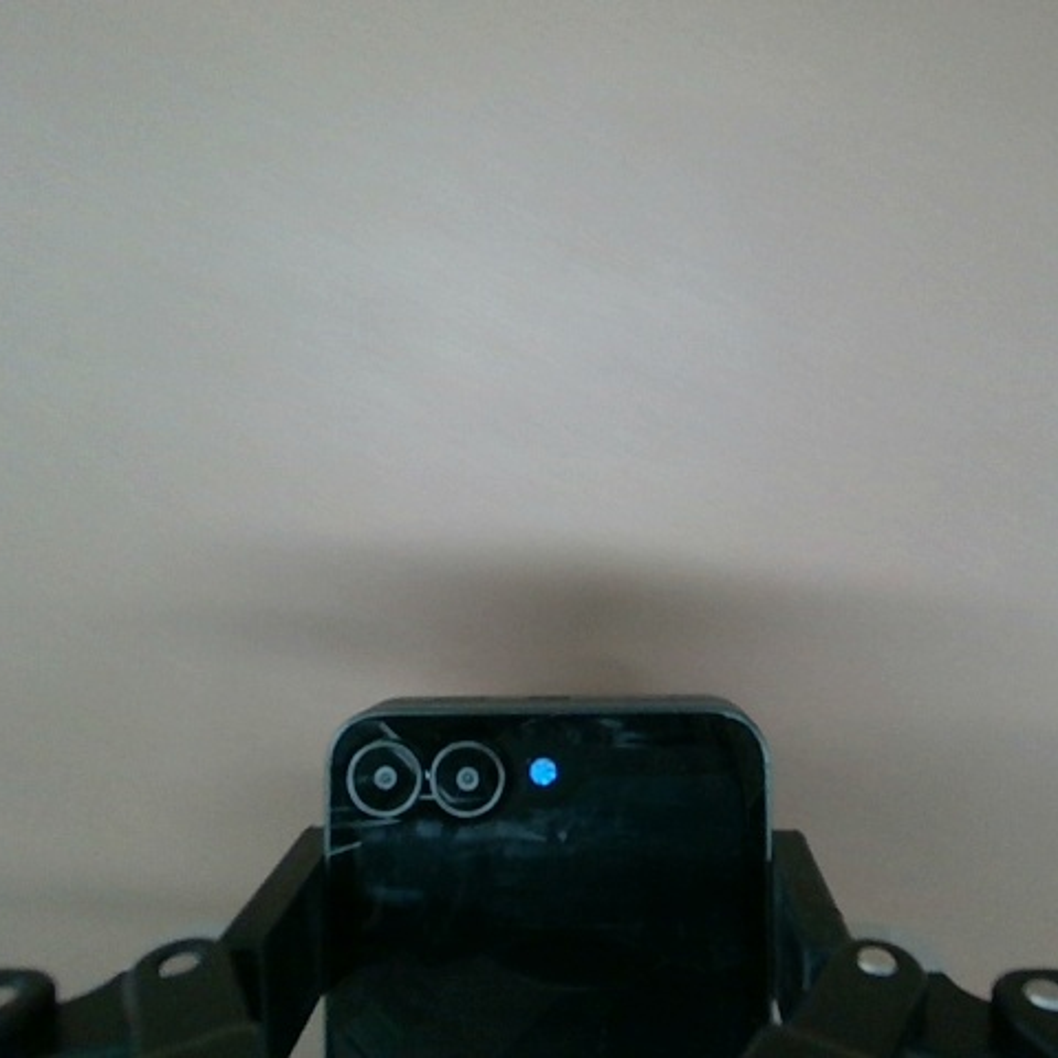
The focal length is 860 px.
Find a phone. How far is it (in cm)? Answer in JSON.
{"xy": [547, 865], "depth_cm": 13.6}
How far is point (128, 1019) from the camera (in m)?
0.100
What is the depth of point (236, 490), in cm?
24.1
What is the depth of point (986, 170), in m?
0.238
